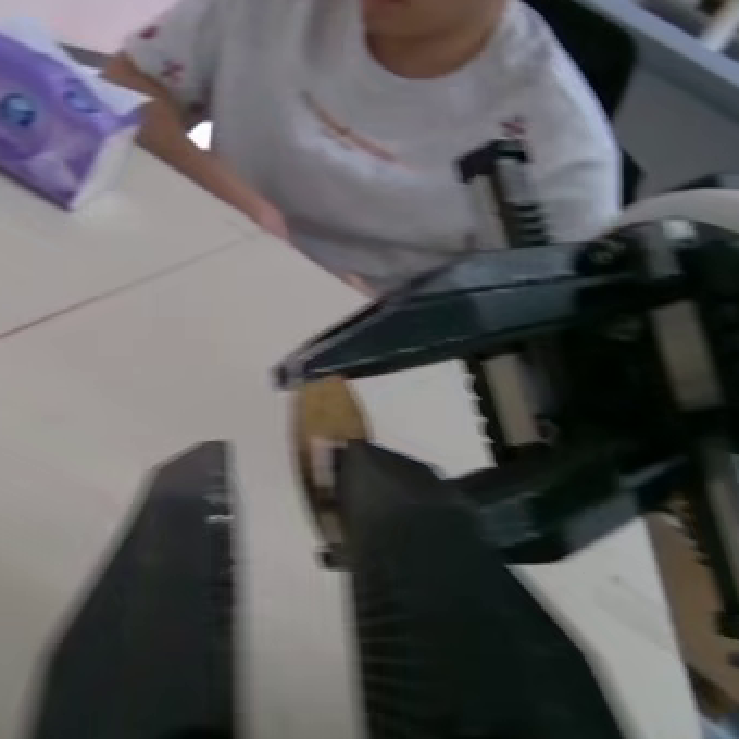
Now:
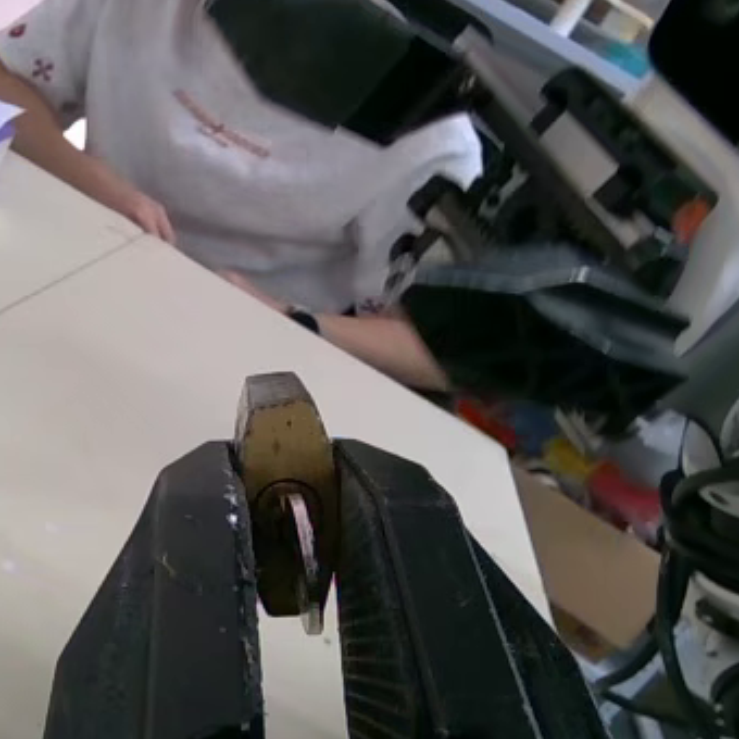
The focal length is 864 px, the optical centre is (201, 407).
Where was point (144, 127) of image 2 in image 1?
[268, 128]
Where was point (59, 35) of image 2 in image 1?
[190, 37]
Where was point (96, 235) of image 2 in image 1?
[214, 228]
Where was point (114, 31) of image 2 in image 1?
[243, 33]
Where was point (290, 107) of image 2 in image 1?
moved
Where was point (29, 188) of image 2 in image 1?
[151, 180]
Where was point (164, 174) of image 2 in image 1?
[285, 176]
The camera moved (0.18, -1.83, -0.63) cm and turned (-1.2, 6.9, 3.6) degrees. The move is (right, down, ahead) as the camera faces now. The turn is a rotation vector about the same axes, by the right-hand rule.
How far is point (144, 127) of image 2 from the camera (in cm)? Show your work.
Same point in image 1: (268, 128)
Lens distortion: small
Without the rotation = (268, 128) rotated by (1.2, -6.9, -3.6) degrees = (146, 108)
Shift in y = 108 − 127 = -19 px
Pixels from centre = 108 − 407 = -299 px
Depth = (focal length × move down − pixels from centre × move ahead) ÷ shift = (864 × (-1.83) − (-299) × (-0.63)) ÷ (-19) = (-1581.12 − 188.37) ÷ (-19) = -1769.49 ÷ (-19) = 93.1 cm
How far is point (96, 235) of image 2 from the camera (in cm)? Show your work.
Same point in image 1: (214, 228)
Lens distortion: small
Without the rotation = (214, 228) rotated by (1.2, -6.9, -3.6) degrees = (97, 211)
Shift in y = 211 − 235 = -24 px
Pixels from centre = 211 − 407 = -196 px
Depth = (focal length × move down − pixels from centre × move ahead) ÷ shift = (864 × (-1.83) − (-196) × (-0.63)) ÷ (-24) = (-1581.12 − 123.48) ÷ (-24) = -1704.6 ÷ (-24) = 71.0 cm
